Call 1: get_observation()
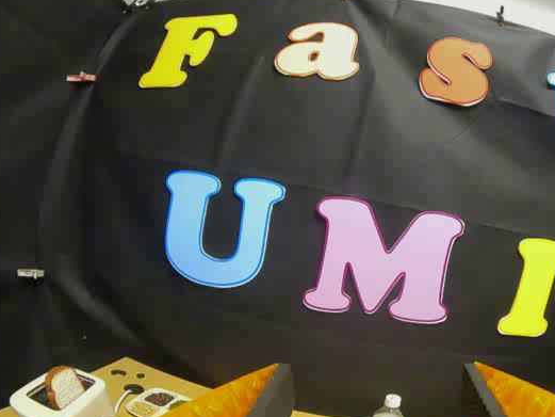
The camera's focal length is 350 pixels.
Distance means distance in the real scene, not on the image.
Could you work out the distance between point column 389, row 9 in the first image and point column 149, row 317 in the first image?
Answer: 124.0 centimeters
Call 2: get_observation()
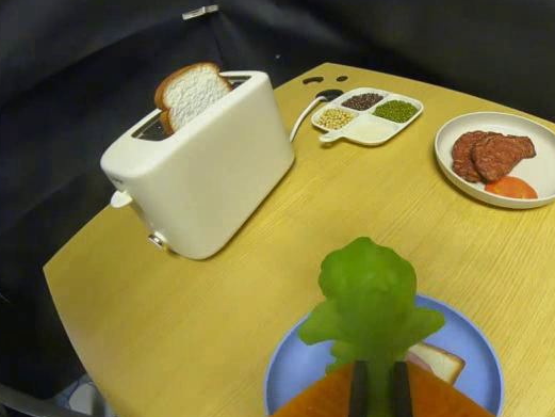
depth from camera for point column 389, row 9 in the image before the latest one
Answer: 84.6 centimeters
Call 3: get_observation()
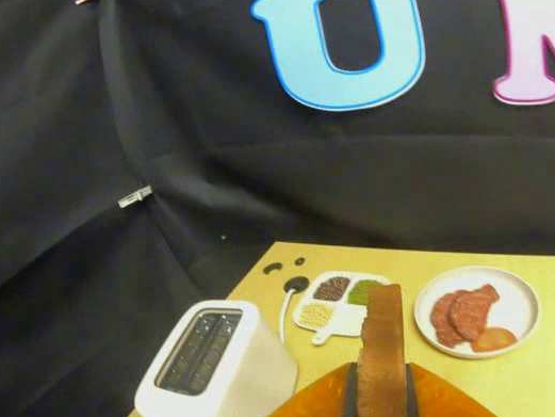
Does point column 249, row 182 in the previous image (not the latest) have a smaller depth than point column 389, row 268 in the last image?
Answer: Yes
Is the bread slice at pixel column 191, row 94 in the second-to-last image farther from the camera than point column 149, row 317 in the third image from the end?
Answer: No
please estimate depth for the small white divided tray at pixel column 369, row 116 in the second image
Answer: 54.2 centimeters
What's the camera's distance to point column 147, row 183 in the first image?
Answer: 97.5 centimeters
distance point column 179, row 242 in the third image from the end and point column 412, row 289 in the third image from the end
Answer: 61.9 centimeters
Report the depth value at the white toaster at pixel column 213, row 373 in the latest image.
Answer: 33.6 centimeters
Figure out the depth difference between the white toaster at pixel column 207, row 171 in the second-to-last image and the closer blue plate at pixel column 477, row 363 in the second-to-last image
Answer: 13.4 centimeters
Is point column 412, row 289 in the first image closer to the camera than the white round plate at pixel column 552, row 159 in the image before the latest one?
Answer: No
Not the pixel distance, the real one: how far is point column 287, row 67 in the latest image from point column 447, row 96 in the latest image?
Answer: 31.7 centimeters
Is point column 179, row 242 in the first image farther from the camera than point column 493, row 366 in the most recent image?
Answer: Yes
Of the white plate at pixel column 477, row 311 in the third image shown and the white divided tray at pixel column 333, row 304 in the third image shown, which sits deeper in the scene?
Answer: The white divided tray
